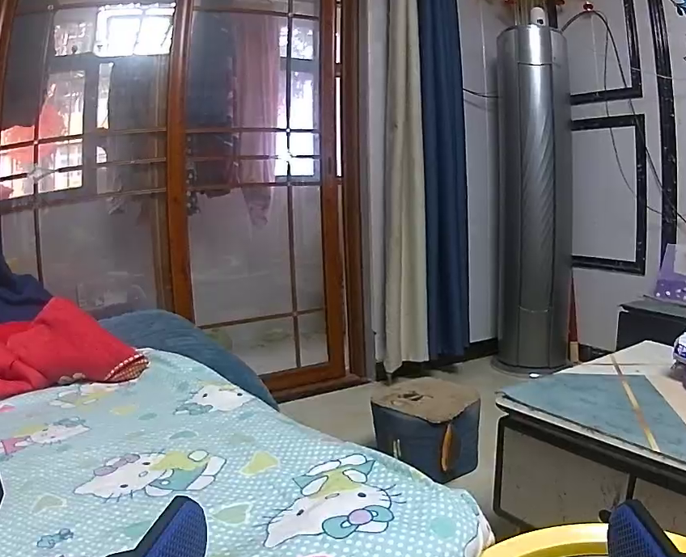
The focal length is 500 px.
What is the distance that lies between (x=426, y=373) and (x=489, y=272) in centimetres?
65.2

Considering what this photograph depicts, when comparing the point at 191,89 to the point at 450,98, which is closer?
the point at 191,89

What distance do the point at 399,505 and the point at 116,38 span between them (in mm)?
2202

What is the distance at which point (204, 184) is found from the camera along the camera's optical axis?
6.856 ft

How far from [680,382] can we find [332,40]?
2.174 m

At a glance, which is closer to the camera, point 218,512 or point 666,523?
point 218,512

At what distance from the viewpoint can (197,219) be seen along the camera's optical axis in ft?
6.844

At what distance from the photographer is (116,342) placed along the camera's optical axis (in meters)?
0.659

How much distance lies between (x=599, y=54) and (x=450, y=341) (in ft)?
5.768

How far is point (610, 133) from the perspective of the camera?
87.63 inches

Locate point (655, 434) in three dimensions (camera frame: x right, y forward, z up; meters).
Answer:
(0.510, 0.665, -0.240)

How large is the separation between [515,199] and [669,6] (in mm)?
1359

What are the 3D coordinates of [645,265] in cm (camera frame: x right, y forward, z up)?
(146.3, 211.1, 11.6)

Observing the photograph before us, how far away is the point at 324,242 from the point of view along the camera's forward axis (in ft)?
7.860

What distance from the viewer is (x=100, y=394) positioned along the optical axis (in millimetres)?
604

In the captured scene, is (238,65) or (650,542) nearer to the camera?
(650,542)

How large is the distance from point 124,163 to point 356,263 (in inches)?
46.19

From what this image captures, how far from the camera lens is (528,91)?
7.390ft

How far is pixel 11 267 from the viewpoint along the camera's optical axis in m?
1.681

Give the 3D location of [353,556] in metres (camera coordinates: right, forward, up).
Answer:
(0.003, 0.254, -0.159)

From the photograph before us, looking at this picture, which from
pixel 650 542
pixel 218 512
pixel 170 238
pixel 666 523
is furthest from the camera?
pixel 170 238

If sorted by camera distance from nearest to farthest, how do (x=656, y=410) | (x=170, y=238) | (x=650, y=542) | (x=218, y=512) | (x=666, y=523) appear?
(x=650, y=542), (x=218, y=512), (x=666, y=523), (x=656, y=410), (x=170, y=238)

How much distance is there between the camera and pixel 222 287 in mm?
2173
